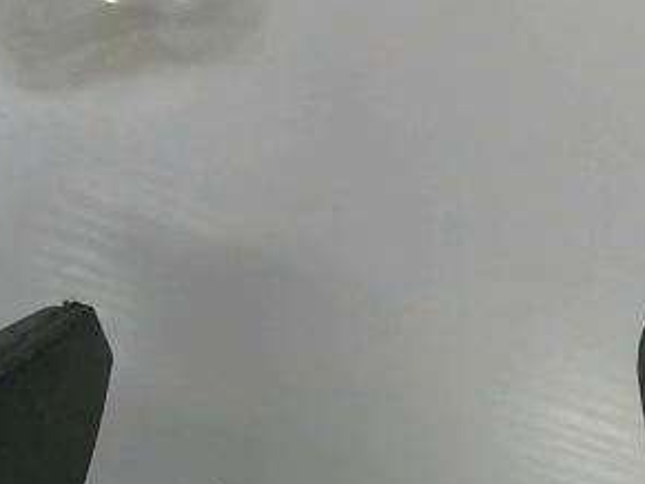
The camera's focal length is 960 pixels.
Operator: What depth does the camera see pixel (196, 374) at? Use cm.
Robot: 27 centimetres.
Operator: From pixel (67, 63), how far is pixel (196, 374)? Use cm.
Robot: Around 9 centimetres, point to point.
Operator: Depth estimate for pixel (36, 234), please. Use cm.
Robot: The depth is 26 centimetres.
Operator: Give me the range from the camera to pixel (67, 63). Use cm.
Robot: Approximately 26 centimetres.
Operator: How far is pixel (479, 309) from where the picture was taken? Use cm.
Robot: I'd estimate 30 centimetres.
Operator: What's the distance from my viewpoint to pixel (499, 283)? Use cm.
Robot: Roughly 30 centimetres from the viewpoint.
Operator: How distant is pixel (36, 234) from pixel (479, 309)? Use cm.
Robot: Around 13 centimetres.
